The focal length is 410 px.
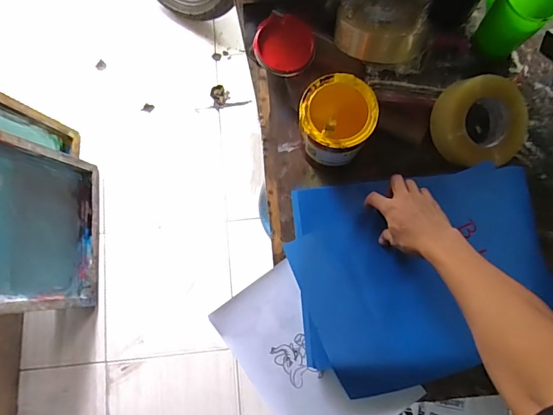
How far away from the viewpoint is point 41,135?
1295 millimetres

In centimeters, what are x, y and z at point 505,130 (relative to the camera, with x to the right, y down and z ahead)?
(36.7, -12.3, 64.2)

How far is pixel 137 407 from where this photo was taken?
48.93 inches

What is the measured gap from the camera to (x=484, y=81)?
614 mm

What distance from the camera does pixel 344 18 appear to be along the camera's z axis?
0.642 m

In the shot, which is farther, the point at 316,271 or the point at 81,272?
the point at 81,272

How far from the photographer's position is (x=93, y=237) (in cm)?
132.7

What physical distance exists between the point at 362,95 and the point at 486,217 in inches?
10.67

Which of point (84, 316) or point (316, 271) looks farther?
point (84, 316)

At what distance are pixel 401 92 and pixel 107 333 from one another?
1.120m

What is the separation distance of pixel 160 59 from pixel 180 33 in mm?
129

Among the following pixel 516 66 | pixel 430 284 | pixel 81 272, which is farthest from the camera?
pixel 81 272

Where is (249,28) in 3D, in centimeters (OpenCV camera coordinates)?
(-5.0, -33.7, 77.7)

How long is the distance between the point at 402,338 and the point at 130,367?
955 millimetres

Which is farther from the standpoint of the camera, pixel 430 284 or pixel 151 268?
pixel 151 268

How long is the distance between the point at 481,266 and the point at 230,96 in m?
1.167

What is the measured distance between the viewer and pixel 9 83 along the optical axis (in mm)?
1425

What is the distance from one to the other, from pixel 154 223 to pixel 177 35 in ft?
2.276

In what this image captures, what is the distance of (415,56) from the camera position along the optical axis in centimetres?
66.6

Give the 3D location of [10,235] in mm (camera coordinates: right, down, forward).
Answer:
(-690, 73, 1104)

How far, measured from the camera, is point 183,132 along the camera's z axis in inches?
56.11

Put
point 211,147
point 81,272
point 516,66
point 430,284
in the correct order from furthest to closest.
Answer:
point 211,147 → point 81,272 → point 516,66 → point 430,284

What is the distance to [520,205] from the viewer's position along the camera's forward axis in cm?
61.3
